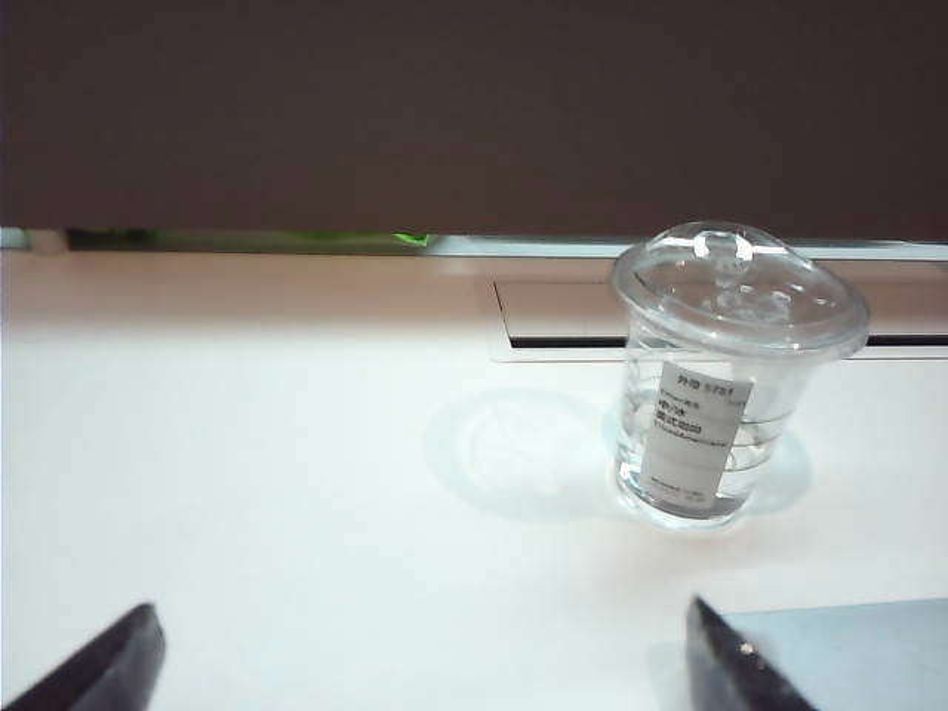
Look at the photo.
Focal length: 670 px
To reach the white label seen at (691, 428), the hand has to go right.
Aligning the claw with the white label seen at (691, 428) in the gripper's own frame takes 3 inches to the right and 3 inches down.
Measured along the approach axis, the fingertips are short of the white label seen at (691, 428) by 6 inches.
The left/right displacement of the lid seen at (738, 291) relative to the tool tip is 4 inches to the right.
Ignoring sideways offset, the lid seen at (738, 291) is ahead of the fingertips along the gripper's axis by 7 inches.
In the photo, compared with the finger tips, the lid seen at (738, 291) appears higher.
